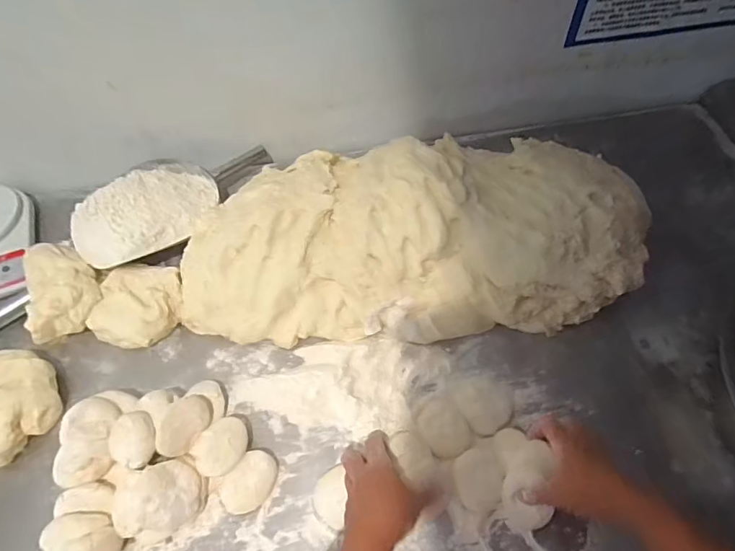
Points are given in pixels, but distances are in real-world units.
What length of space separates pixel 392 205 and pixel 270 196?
0.167 meters

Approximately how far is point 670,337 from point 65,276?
2.712 ft

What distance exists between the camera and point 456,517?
1.588 ft

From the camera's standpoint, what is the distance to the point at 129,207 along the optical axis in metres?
0.638

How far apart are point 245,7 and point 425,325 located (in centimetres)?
60.4

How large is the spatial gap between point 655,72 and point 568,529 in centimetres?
77.6

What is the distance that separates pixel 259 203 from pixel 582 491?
507mm

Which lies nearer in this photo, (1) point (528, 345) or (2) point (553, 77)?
(1) point (528, 345)

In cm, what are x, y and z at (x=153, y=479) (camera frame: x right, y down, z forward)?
(-22.8, 21.9, 48.5)

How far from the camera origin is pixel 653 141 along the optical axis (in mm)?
712

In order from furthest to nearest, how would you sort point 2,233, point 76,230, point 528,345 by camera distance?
point 2,233, point 76,230, point 528,345

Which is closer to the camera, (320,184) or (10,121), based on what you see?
(320,184)

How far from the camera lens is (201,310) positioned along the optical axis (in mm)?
596

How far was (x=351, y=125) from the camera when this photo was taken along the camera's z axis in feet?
2.525

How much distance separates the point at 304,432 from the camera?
54.8cm

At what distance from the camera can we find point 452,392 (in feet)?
1.805

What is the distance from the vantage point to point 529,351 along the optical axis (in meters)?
0.578

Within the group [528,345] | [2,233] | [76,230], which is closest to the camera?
[528,345]

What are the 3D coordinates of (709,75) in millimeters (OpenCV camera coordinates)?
(651, -381, 768)

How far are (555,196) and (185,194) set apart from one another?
1.778 feet

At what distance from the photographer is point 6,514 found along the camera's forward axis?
524 millimetres

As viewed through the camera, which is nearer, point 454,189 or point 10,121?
point 454,189

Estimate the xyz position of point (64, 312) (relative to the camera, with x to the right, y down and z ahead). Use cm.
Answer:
(-39.1, 4.8, 59.8)
